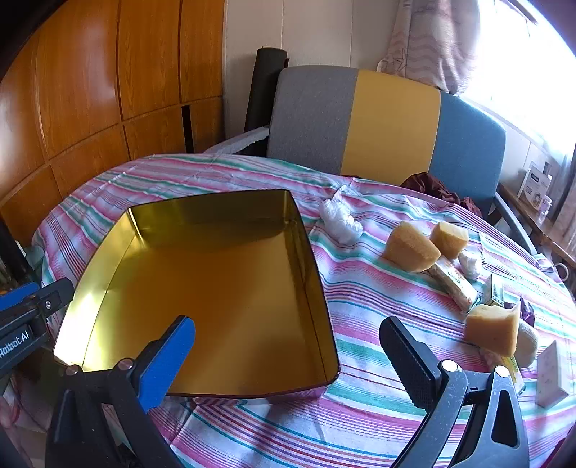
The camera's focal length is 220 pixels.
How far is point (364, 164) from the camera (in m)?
0.865
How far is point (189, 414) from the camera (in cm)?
14.3
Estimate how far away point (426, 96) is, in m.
0.620
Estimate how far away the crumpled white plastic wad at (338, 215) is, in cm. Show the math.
Real size ~ 7.9 cm
Endpoints: (332, 197), (350, 246)
Size in the image = sqrt((350 - 332)**2 + (246 - 197)**2) = 52 px
Depth = focal length * real size / size in the image = 220 * 7.9 / 52 = 33.4 cm
